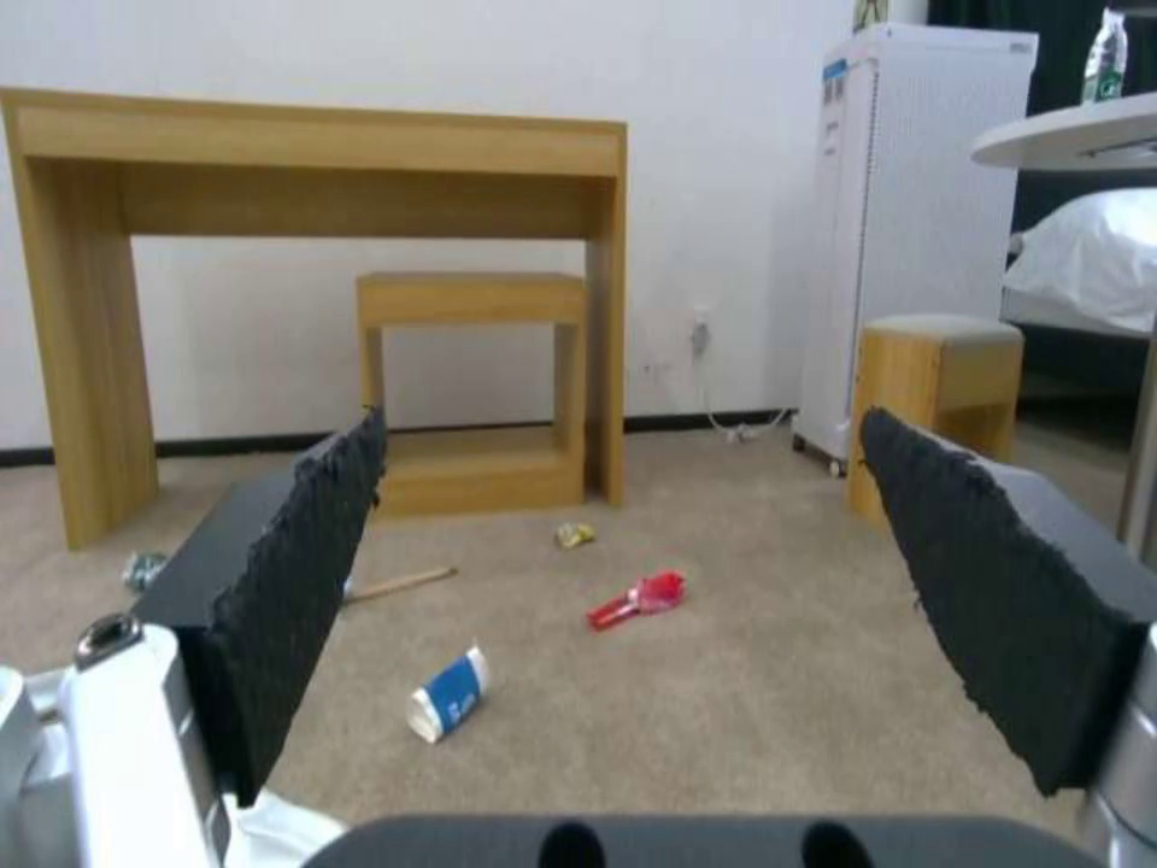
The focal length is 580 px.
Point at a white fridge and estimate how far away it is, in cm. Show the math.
Pixel: (910, 218)
Edges: (814, 243), (1004, 260)
Span in pixels = sqrt((1004 - 814)^2 + (260 - 243)^2) = 191 px
Actual span ≈ 59.2 cm
Distance from the camera = focal length * actual span / span in pixels = 580 * 59.2 / 191 = 179.8 cm
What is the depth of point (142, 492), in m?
1.655
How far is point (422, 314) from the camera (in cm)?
150.1
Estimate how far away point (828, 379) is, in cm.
193.0
